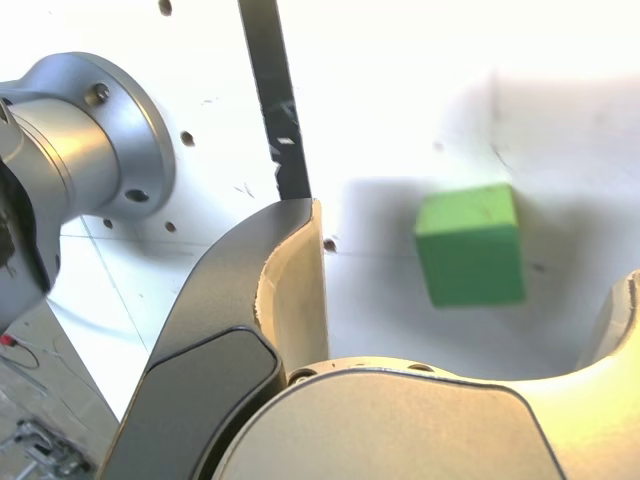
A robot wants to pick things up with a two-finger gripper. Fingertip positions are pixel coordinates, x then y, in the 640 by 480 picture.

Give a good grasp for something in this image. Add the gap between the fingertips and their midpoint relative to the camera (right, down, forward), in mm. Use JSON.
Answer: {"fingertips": [[408, 243], [544, 226]], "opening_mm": 62, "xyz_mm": [75, -2, 188]}

